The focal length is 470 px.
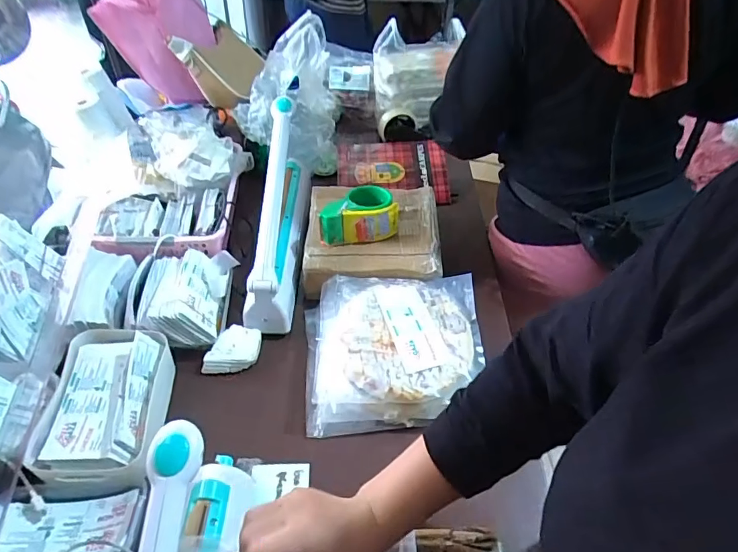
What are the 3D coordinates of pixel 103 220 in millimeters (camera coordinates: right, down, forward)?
(-475, -100, 834)

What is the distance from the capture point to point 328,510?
15.52 inches

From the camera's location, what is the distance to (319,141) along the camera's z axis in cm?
106.5

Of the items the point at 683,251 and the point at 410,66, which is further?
the point at 410,66

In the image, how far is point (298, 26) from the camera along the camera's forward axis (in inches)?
47.99

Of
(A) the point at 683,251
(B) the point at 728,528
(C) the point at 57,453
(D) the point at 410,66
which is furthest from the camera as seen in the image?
(D) the point at 410,66

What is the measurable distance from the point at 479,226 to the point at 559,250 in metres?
0.278

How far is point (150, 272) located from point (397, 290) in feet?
1.356

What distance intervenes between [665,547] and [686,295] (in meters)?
0.117

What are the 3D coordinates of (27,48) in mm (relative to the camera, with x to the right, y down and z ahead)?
(-1418, -947, 1936)

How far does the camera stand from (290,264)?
0.803 m

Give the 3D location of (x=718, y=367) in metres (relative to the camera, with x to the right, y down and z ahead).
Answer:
(0.156, 0.041, 0.208)

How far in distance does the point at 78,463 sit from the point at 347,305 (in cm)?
39.8

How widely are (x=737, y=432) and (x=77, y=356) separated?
726 mm

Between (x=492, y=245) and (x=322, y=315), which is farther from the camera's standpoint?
(x=492, y=245)

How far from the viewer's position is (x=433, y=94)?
1143 millimetres

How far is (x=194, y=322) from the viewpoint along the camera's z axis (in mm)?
692

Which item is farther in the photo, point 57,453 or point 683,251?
point 57,453

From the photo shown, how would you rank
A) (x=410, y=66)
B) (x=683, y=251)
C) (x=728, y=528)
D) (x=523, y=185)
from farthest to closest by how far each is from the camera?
1. (x=410, y=66)
2. (x=523, y=185)
3. (x=683, y=251)
4. (x=728, y=528)

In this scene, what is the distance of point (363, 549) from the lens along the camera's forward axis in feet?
1.262

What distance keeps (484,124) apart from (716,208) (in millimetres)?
562

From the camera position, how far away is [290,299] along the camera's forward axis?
0.755 m

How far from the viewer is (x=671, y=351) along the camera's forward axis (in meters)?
0.227
